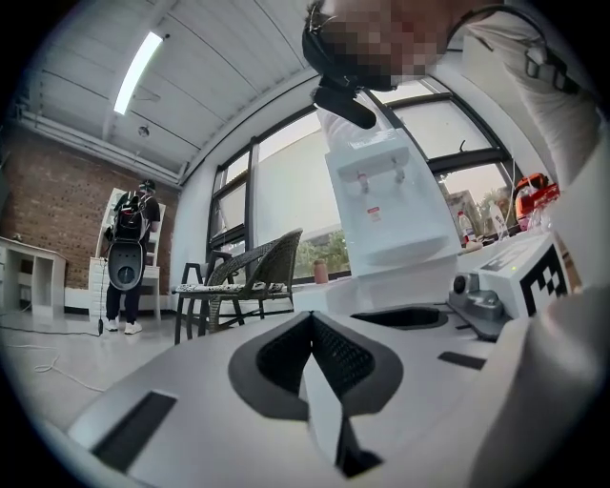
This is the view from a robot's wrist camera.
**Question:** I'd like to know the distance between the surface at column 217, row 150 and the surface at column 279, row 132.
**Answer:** 1.13 metres

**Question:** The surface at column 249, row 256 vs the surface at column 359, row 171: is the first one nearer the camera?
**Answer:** no

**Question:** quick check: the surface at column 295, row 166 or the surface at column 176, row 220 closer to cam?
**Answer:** the surface at column 295, row 166

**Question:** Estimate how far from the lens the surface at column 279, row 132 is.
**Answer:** 1.77 metres

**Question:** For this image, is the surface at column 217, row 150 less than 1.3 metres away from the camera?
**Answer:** no

